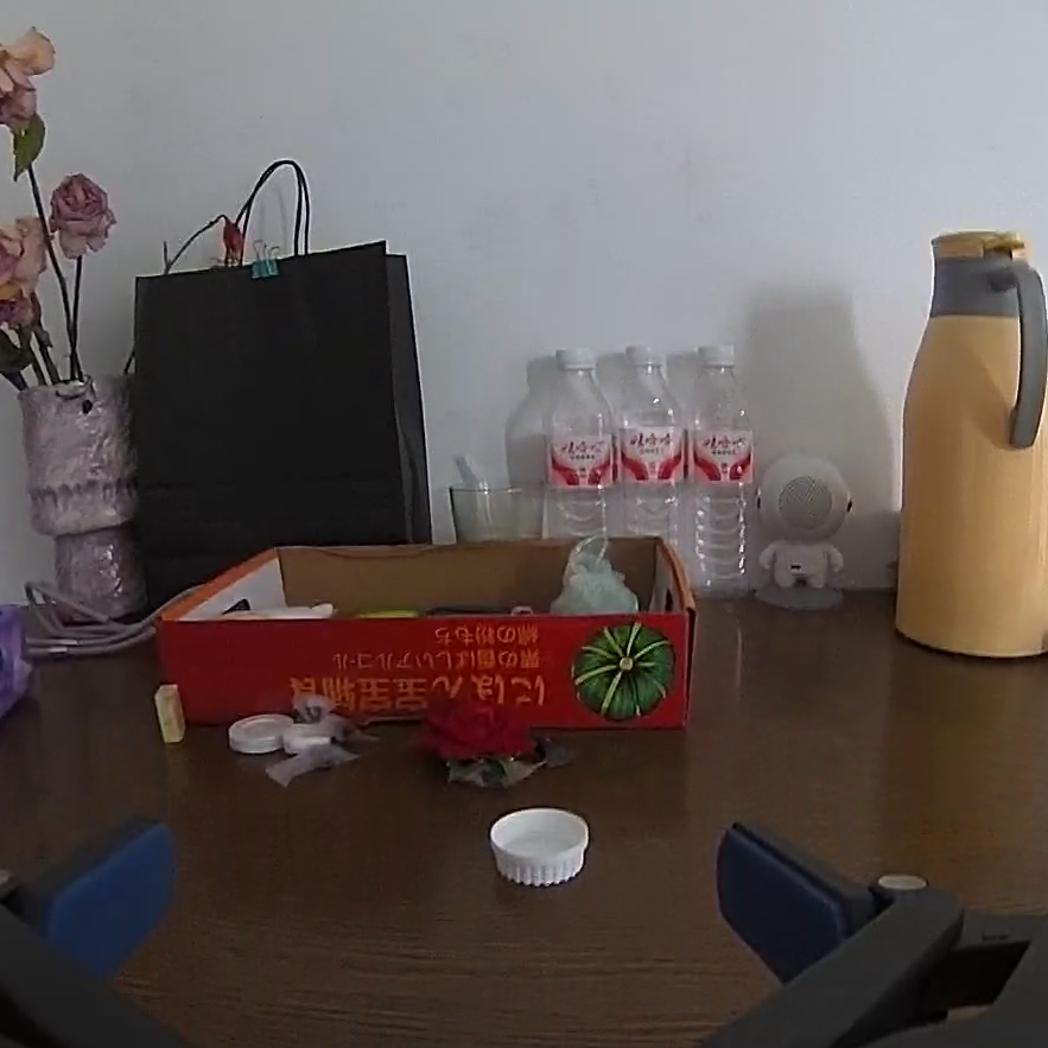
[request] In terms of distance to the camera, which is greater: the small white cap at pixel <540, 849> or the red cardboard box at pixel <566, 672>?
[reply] The red cardboard box is the more distant one.
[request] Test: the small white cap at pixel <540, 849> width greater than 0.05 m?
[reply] no
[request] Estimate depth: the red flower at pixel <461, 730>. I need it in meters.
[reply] The camera is 0.450 m from the red flower at pixel <461, 730>.
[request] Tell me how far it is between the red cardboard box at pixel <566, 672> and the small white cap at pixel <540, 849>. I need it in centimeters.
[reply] Roughly 15.8 cm in a straight line.
